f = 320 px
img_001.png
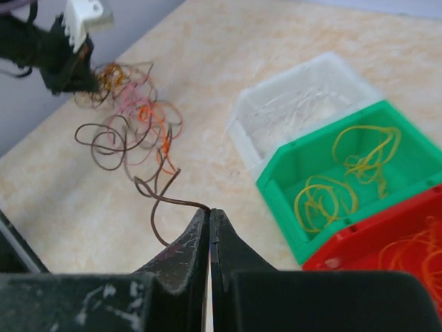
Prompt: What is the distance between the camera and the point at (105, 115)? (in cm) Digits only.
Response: 63.9

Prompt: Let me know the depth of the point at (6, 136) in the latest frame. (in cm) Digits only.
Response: 68.9

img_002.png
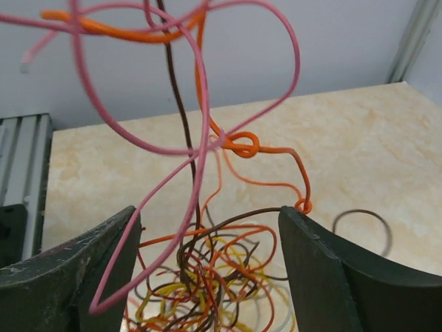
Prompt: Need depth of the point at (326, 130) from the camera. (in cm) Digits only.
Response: 54.5

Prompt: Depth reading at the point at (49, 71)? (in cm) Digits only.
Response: 51.0

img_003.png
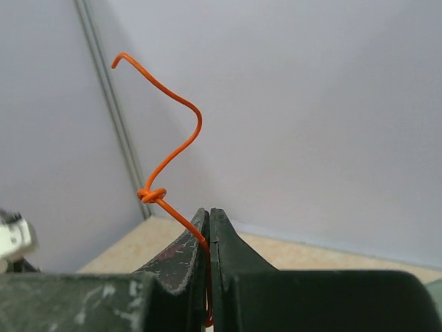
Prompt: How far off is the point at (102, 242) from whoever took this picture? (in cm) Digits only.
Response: 96.8

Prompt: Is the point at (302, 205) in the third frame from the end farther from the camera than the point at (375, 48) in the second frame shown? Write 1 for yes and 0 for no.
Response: 0

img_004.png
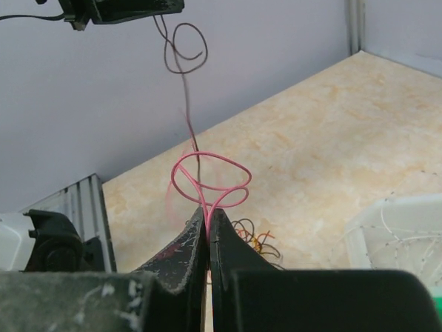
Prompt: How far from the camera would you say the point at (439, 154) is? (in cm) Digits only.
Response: 49.4

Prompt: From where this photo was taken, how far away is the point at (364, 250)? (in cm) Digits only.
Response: 37.1

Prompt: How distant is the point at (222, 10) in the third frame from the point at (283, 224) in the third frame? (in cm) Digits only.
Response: 52.9

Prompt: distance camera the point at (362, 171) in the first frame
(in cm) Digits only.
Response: 40.0

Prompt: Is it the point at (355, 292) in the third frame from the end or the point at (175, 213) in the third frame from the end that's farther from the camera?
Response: point at (175, 213) in the third frame from the end

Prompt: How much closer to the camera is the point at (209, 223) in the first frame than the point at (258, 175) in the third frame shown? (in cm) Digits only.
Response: 69.3

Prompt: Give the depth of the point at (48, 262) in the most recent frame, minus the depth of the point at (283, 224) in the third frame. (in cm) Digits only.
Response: -42.8

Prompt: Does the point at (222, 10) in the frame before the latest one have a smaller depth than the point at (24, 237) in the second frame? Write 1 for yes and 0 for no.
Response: 0

